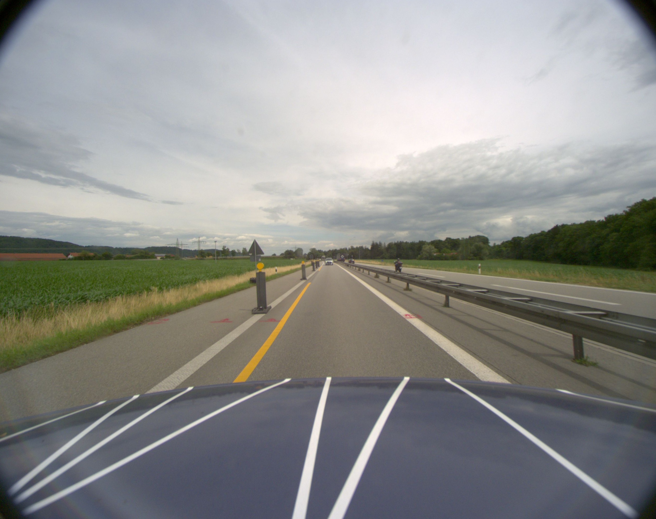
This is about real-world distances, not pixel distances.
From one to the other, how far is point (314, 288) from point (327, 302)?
14.7 ft

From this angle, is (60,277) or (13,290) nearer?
(13,290)

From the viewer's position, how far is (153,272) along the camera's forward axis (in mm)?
42752

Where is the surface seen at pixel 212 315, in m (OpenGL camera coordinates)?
(-3.68, -1.68, -7.27)

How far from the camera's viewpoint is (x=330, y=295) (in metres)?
10.5

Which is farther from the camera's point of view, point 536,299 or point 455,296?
point 536,299

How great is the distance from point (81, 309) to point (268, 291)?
573 inches

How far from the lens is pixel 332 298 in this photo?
31.6 ft

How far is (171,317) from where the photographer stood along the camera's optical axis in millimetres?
6972

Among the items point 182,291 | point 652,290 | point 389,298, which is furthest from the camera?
point 182,291

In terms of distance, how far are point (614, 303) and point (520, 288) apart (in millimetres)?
4555

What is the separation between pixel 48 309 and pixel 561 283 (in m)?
31.6

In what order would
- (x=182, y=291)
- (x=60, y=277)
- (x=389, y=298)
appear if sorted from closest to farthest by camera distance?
1. (x=389, y=298)
2. (x=182, y=291)
3. (x=60, y=277)

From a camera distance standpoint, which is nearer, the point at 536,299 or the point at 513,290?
the point at 536,299

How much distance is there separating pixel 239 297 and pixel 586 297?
15.3 m

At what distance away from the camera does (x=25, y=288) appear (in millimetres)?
22392

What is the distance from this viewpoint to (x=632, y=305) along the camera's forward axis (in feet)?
27.3

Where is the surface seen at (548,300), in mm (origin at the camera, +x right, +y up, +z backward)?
(8861, -1564, -9307)

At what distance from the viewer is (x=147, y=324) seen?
20.6 feet

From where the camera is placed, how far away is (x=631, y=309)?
300 inches

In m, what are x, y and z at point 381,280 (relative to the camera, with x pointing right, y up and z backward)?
(4.03, -1.46, -17.84)

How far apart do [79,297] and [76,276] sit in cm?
2261

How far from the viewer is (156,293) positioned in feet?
62.8
